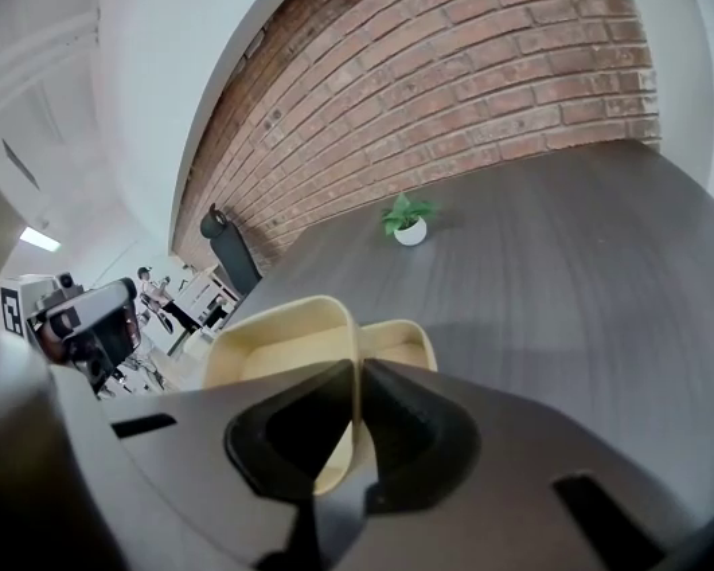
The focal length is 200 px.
range to the surface at (304, 126): 21.3 inches
Euclidean the plant at pixel (408, 222)–the surface at (213, 143): 42.3 inches
point-to-point distance the surface at (421, 419)–the surface at (457, 238): 12.8 inches
the plant at pixel (408, 222) distance from viewpoint: 13.8 inches
the surface at (486, 207) → the surface at (209, 215) length: 53.1 inches
distance from camera to the surface at (457, 238): 12.8 inches
farther one between the surface at (421, 419) and the surface at (209, 215): The surface at (209, 215)
